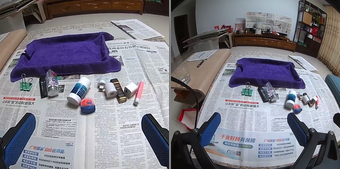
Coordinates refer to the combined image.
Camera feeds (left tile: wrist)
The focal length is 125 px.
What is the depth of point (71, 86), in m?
0.37
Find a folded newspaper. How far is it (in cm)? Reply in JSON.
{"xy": [136, 29], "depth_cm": 60.4}
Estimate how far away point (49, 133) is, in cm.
26.7
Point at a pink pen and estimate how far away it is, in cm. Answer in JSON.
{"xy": [138, 93], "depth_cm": 31.1}
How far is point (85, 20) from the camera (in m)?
1.84
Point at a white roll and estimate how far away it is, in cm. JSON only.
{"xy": [110, 90], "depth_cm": 31.2}
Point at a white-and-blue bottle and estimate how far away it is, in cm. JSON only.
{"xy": [79, 92], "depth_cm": 30.9}
